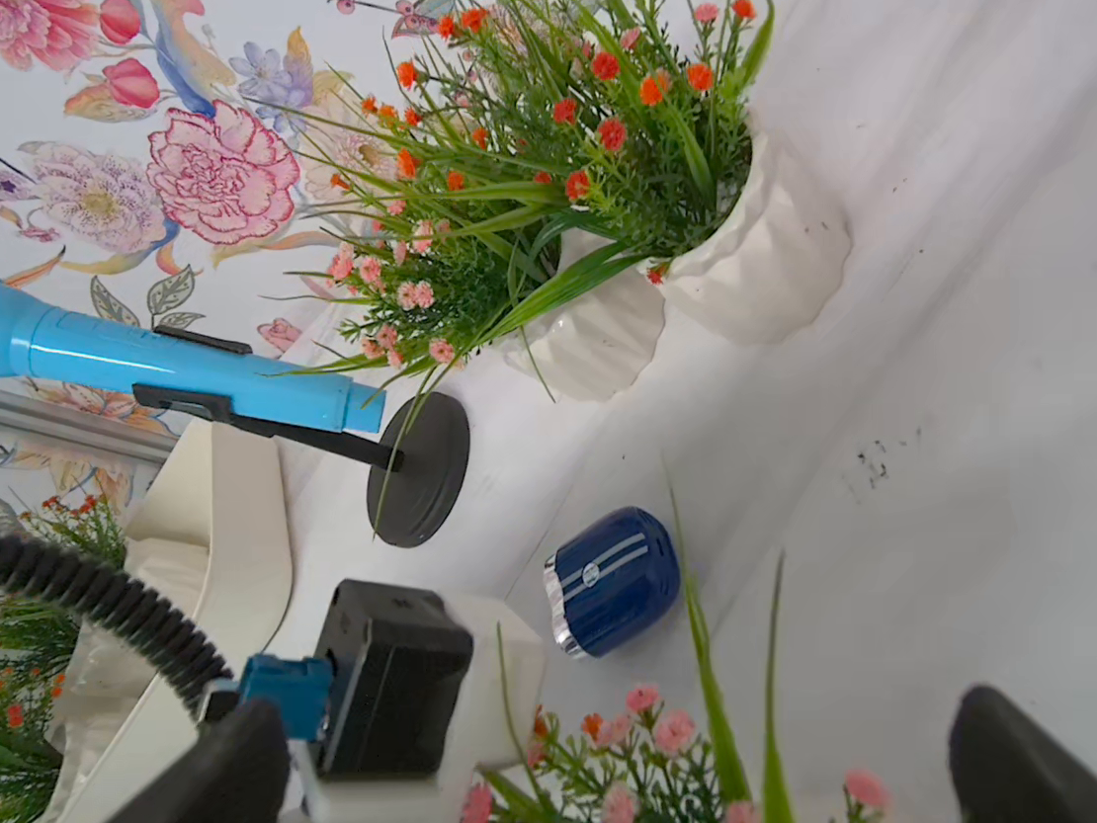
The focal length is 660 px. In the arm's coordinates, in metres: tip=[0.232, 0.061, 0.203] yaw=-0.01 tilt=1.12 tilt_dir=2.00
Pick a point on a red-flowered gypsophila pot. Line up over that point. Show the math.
Red-flowered gypsophila pot: pixel (759, 279)
Going straight down, the gripper lands at: (992, 755)
Error right in the picture ~ -0.041 m
Error up in the picture ~ 0.174 m
Picture right, in the arm's axes = (cos(yaw), sin(yaw)) = (cos(-0.01), sin(-0.01)) = (1.000, -0.010)
Picture up, in the arm's axes = (-sin(yaw), cos(yaw)) = (0.010, 1.000)
Move = error right * picture right + error up * picture up = -0.041 * (1.000, -0.010) + 0.174 * (0.010, 1.000) = (-0.039, 0.174) m
Target = tip + move = (0.232, 0.061) + (-0.039, 0.174) = (0.193, 0.235) m
Length of the move = sqrt((-0.039)**2 + 0.174**2) = 0.178 m
Lined up before the move (within 0.02 m)? 0.178 >= 0.02, so no
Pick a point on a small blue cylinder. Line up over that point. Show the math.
Small blue cylinder: pixel (614, 575)
Going straight down, the gripper lands at: (992, 755)
Error right in the picture ~ -0.141 m
Error up in the picture ~ 0.069 m
Picture right, in the arm's axes = (cos(yaw), sin(yaw)) = (cos(-0.01), sin(-0.01)) = (1.000, -0.010)
Picture up, in the arm's axes = (-sin(yaw), cos(yaw)) = (0.010, 1.000)
Move = error right * picture right + error up * picture up = -0.141 * (1.000, -0.010) + 0.069 * (0.010, 1.000) = (-0.140, 0.070) m
Target = tip + move = (0.232, 0.061) + (-0.140, 0.070) = (0.092, 0.131) m
Length of the move = sqrt((-0.140)**2 + 0.070**2) = 0.157 m
Lined up before the move (within 0.02 m)? 0.157 >= 0.02, so no
